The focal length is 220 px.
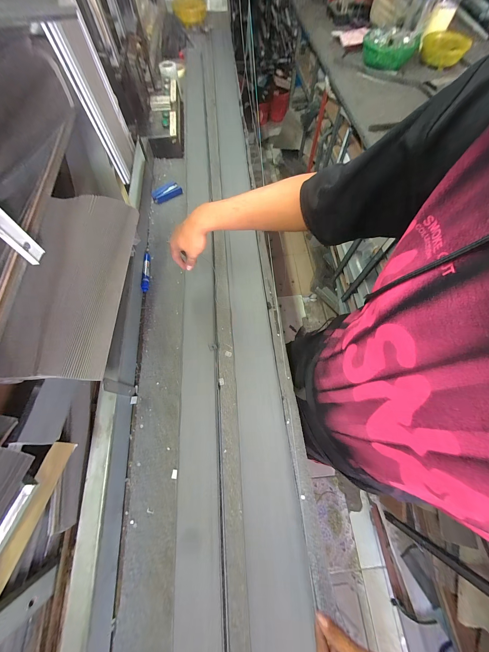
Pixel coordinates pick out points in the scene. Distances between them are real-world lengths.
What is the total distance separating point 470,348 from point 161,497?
57.8 cm

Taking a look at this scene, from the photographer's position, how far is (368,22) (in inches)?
41.92

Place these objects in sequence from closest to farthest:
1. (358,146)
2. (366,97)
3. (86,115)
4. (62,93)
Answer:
1. (62,93)
2. (86,115)
3. (366,97)
4. (358,146)

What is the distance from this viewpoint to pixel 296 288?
1684 millimetres

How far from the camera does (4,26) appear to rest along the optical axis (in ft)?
1.097

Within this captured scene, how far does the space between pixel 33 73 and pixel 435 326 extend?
31.63 inches

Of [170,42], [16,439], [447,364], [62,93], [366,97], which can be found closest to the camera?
[447,364]

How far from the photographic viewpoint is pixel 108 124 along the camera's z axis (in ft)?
2.173

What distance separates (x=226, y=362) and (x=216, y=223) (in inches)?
13.13

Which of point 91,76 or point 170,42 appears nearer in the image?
point 91,76

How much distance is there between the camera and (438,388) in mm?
188

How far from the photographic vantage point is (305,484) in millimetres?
475

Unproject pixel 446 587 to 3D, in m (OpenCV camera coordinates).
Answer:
(0.657, 0.851, 0.700)

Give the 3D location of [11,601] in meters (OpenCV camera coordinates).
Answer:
(-0.316, 0.374, 0.295)

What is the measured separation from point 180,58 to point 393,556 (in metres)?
2.883

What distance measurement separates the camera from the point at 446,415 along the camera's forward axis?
0.186 meters

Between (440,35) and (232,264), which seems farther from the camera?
(440,35)

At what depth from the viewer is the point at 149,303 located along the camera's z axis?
25.50 inches

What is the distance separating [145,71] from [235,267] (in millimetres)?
1222

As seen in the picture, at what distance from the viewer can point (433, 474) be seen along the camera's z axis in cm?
20.4

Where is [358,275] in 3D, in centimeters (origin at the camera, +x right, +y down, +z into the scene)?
(53.4, -23.5, 101.3)

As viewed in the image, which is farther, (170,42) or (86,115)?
(170,42)

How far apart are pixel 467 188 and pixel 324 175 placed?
8.62 inches
